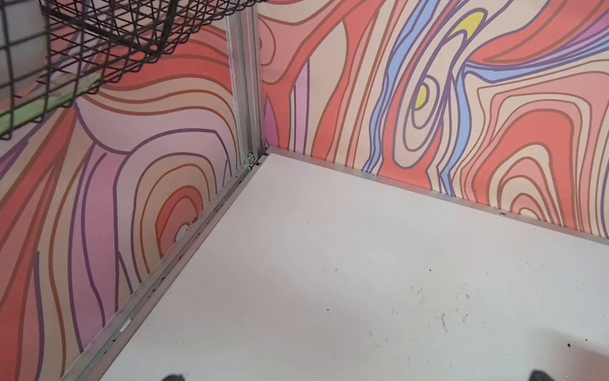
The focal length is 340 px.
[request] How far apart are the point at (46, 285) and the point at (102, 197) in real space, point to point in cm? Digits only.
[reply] 8.7
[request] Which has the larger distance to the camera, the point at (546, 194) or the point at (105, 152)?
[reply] point at (546, 194)
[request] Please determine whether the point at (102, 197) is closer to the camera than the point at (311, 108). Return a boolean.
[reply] True
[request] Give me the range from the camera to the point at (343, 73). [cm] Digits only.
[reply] 50.9
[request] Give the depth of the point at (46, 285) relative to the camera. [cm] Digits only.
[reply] 33.6
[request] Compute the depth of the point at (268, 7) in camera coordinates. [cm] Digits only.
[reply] 49.9
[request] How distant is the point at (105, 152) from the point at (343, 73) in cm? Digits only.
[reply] 32.2
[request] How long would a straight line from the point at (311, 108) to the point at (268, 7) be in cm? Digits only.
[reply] 14.6
